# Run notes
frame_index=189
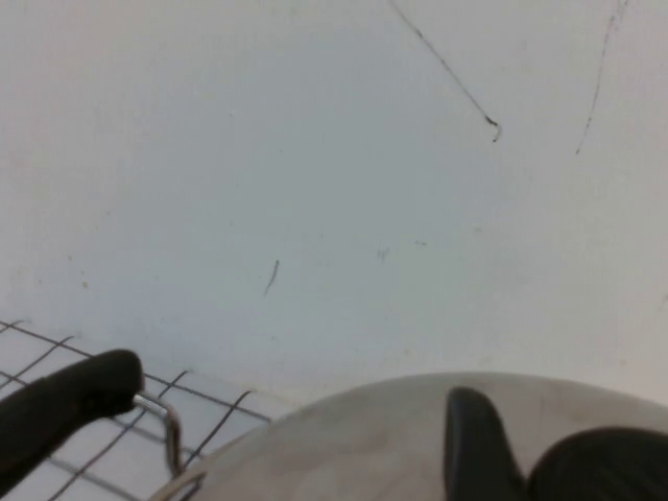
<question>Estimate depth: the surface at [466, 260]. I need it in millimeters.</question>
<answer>From the lens, the surface at [466, 260] is about 320 mm away.</answer>
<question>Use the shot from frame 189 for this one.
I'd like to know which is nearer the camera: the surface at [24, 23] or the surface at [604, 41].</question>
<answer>Of the surface at [24, 23] and the surface at [604, 41], the camera is closer to the surface at [604, 41].</answer>
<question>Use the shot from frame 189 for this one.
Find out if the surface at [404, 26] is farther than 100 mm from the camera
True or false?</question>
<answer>true</answer>
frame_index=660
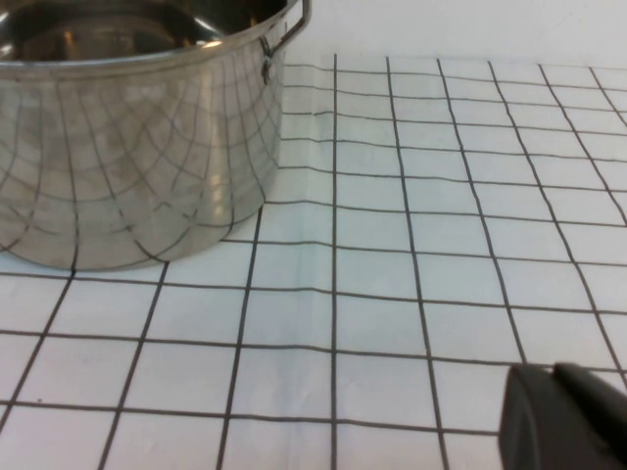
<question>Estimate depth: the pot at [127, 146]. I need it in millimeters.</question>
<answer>The pot at [127, 146] lies at roughly 276 mm from the camera.</answer>
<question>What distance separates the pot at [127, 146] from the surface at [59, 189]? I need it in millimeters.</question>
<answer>The surface at [59, 189] lies at a distance from the pot at [127, 146] of about 42 mm.</answer>
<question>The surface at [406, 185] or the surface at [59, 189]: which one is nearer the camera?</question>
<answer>Looking at the surface at [406, 185] and the surface at [59, 189], what sits nearer the lens is the surface at [59, 189].</answer>
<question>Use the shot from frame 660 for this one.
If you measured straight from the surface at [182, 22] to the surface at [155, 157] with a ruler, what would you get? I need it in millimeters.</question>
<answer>As the crow flies, the surface at [182, 22] to the surface at [155, 157] is 186 mm.</answer>
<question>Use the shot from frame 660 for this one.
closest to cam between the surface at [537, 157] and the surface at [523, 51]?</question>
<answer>Depth-wise, of the surface at [537, 157] and the surface at [523, 51], the nearer is the surface at [537, 157].</answer>
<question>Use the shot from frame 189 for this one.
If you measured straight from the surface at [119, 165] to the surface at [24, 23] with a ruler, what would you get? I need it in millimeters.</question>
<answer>The real-world distance between the surface at [119, 165] and the surface at [24, 23] is approximately 92 mm.</answer>
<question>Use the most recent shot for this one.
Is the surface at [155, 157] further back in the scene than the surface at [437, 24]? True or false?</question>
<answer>false</answer>
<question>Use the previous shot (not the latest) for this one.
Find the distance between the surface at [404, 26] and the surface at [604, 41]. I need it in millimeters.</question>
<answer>The Euclidean distance from the surface at [404, 26] to the surface at [604, 41] measures 83 mm.</answer>
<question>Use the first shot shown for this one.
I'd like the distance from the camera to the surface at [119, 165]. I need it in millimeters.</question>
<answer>The distance between the lens and the surface at [119, 165] is 377 mm.</answer>
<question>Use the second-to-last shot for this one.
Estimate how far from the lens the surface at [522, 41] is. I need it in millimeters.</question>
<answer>Along the camera's viewing axis, the surface at [522, 41] is 267 mm out.</answer>
